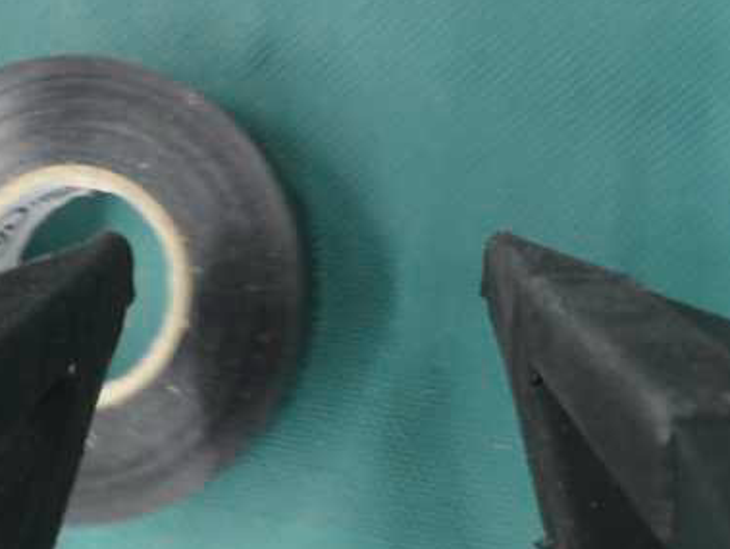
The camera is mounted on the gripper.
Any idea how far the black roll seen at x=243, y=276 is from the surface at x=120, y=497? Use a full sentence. The direct distance between the black roll seen at x=243, y=276 and the surface at x=120, y=497 works out to 39 mm.
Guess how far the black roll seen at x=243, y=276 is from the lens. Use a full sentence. In camera coordinates, the black roll seen at x=243, y=276 has a depth of 187 mm.
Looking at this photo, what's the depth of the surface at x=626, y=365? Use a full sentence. The surface at x=626, y=365 has a depth from the camera of 104 mm.
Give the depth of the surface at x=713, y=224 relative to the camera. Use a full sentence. The distance between the lens and the surface at x=713, y=224 is 193 mm.
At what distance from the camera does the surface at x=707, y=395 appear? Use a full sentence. Along the camera's viewing axis, the surface at x=707, y=395 is 96 mm out.
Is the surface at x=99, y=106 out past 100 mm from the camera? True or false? true
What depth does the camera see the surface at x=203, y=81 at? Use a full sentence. From the lens, the surface at x=203, y=81 is about 202 mm away.
